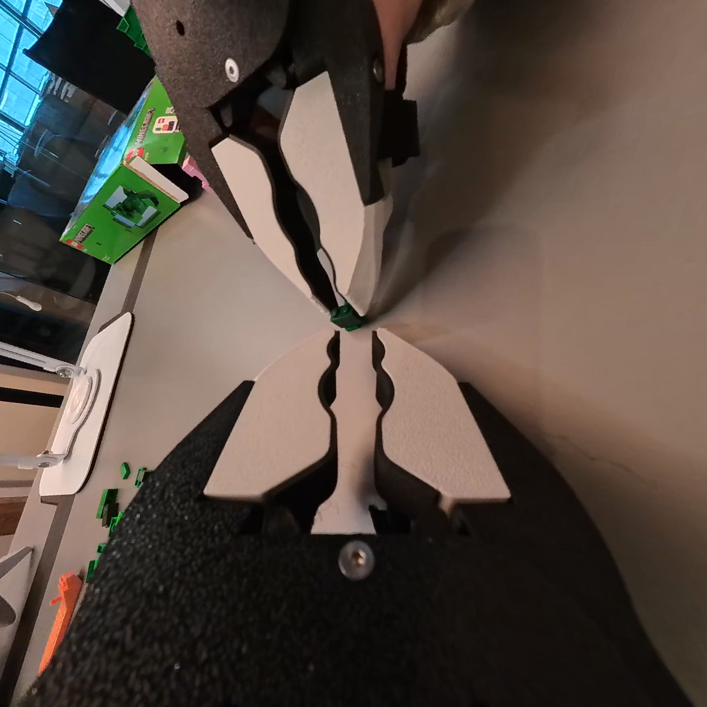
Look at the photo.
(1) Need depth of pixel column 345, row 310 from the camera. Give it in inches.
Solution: Depth: 6.1 inches.
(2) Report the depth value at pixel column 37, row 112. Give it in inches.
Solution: Estimated at 114.5 inches.
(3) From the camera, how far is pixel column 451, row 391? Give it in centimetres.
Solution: I'd say 9.2 centimetres.
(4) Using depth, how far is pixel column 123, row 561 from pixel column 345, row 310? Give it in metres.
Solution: Close to 0.123 metres.
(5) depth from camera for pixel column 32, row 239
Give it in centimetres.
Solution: I'd say 255.6 centimetres.
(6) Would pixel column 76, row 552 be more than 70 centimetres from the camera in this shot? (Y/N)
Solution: N
